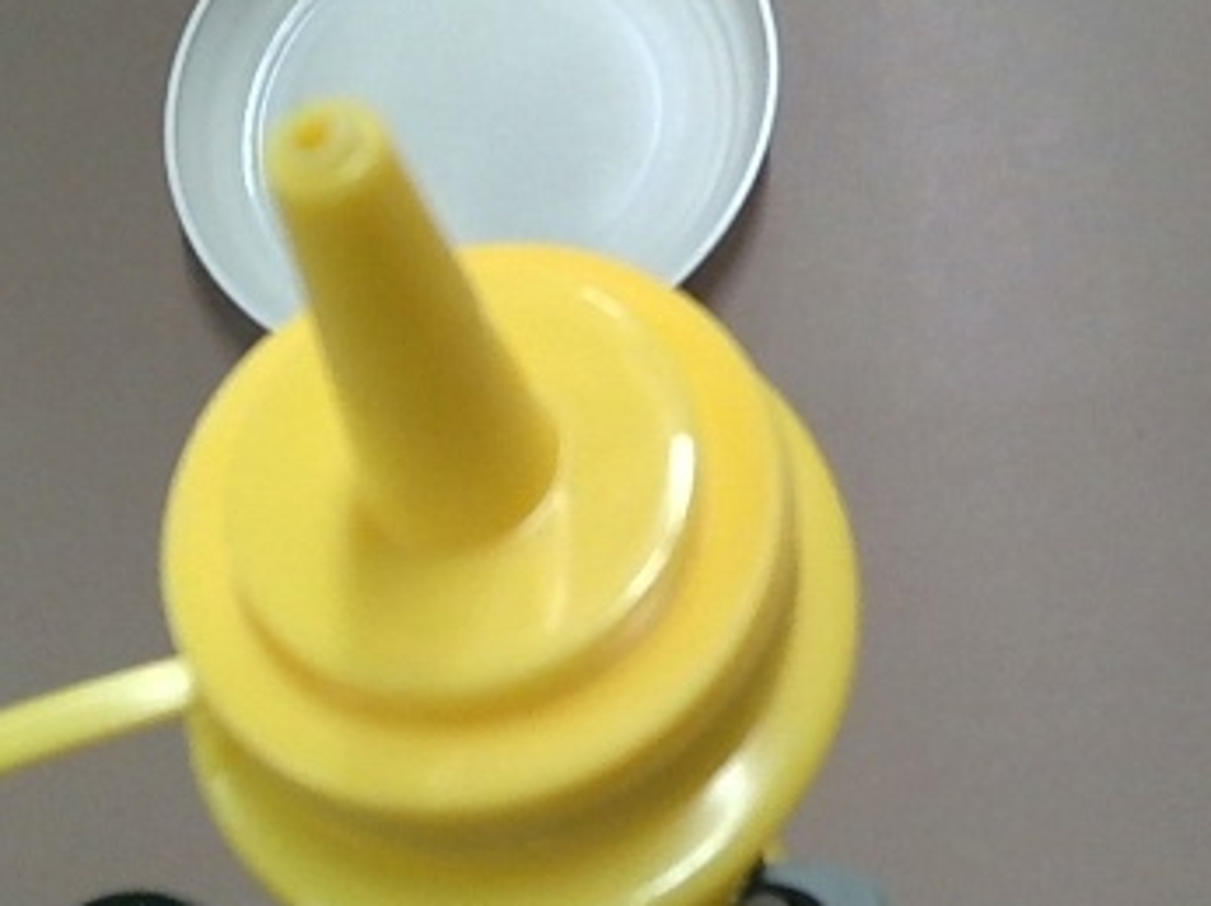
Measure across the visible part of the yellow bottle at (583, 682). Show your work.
Physical size: about 4.4 cm
Opposite edges: (168, 503), (807, 780)
Apparent size = sqrt((807 - 168)^2 + (780 - 503)^2) = 696 px
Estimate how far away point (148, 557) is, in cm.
41.3
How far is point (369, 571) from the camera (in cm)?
7.4
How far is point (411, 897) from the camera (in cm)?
8.0
